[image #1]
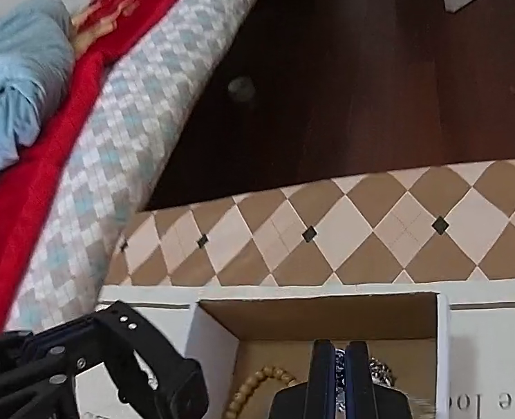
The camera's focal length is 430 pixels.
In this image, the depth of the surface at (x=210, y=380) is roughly 12.2 in.
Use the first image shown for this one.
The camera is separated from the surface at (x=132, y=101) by 28.7 in.
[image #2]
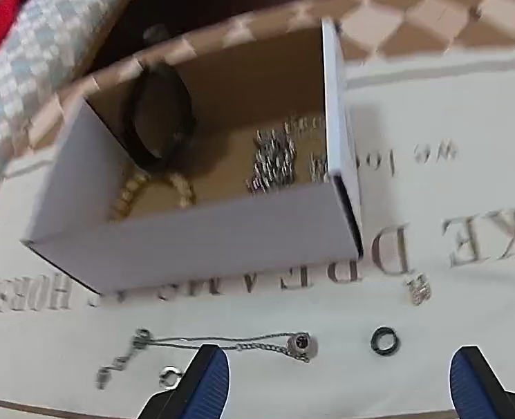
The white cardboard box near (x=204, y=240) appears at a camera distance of 8.1 in.
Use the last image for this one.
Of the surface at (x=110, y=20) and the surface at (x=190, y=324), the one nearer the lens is the surface at (x=190, y=324).
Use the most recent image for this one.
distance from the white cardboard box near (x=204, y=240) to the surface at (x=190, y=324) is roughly 2.3 in
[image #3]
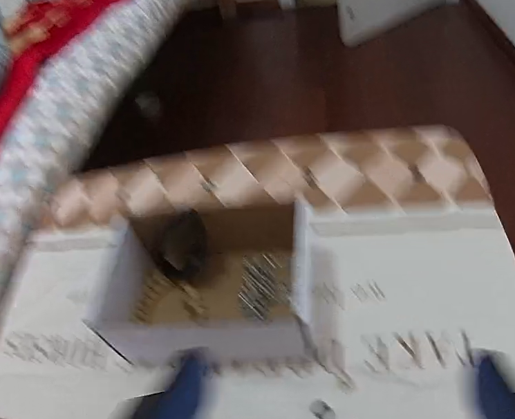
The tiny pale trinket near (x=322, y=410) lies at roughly 12.1 in from the camera.
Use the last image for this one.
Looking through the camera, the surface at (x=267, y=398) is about 12.8 in away.
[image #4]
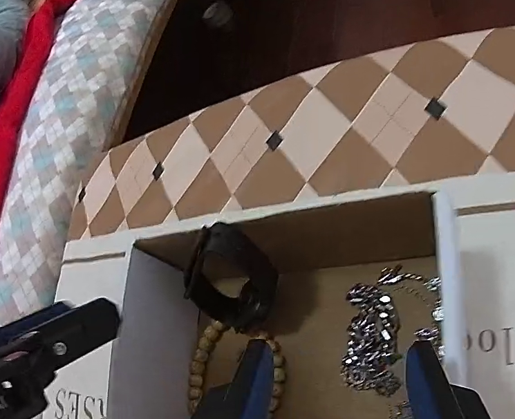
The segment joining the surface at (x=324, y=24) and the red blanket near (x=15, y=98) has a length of 31.3 in.
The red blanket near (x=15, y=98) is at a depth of 23.1 in.
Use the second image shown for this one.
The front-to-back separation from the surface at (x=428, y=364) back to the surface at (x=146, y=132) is 5.2 in.
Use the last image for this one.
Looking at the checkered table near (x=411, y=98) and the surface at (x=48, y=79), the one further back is the surface at (x=48, y=79).
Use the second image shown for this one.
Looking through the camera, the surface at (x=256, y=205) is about 7.1 in away.
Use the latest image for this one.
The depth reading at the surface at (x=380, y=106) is 11.2 in.
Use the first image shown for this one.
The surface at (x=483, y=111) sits 39.0 in from the camera.
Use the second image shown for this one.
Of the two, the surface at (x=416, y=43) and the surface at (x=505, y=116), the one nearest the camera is the surface at (x=505, y=116).
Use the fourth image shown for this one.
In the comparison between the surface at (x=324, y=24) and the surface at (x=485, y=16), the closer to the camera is the surface at (x=485, y=16).
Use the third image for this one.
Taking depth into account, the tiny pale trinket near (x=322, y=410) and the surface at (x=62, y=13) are 58.6 in apart.
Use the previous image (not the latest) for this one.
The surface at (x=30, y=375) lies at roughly 15.2 in from the camera.
